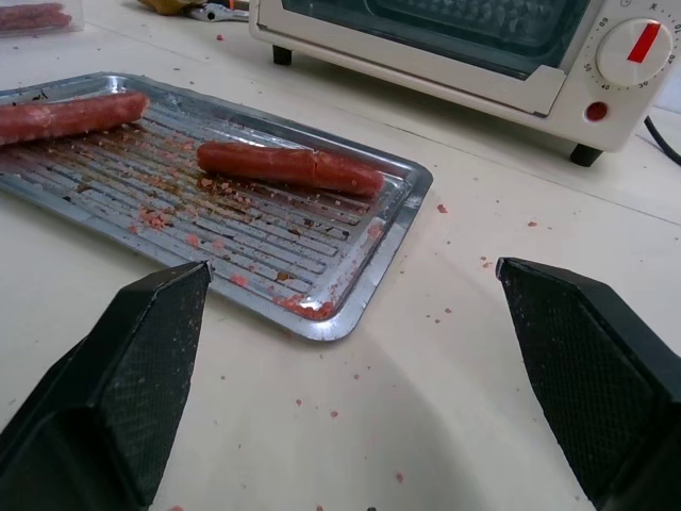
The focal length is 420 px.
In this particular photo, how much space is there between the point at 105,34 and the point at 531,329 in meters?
0.509

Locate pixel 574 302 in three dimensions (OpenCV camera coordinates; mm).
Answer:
(42, 8, 73)

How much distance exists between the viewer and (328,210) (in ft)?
0.724

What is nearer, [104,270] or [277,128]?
[104,270]

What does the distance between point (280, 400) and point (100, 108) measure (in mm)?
199

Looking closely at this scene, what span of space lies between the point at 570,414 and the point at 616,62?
0.305m

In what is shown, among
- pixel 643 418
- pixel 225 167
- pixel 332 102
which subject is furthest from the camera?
pixel 332 102

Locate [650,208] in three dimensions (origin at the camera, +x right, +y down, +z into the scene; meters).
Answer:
(0.230, -0.034, 0.303)

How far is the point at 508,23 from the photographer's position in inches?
12.62

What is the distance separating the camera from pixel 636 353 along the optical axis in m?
0.060

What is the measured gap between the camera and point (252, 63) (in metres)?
0.431

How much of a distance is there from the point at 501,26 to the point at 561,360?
32.9 cm

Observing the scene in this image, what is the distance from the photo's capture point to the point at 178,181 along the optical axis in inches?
8.65

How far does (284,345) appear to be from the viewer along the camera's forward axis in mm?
151

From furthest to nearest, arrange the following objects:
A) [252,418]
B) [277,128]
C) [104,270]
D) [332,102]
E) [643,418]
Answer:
[332,102] > [277,128] > [104,270] > [252,418] > [643,418]

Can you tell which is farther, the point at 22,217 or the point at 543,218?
the point at 543,218

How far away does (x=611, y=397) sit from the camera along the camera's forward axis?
0.209 ft

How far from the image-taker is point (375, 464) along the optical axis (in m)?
0.118

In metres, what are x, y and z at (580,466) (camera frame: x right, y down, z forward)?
(0.042, 0.036, 0.071)

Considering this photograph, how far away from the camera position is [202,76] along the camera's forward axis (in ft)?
1.232

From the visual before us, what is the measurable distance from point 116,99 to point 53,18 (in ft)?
0.806

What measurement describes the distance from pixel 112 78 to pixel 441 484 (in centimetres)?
33.0

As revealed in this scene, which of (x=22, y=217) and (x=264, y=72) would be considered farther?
(x=264, y=72)
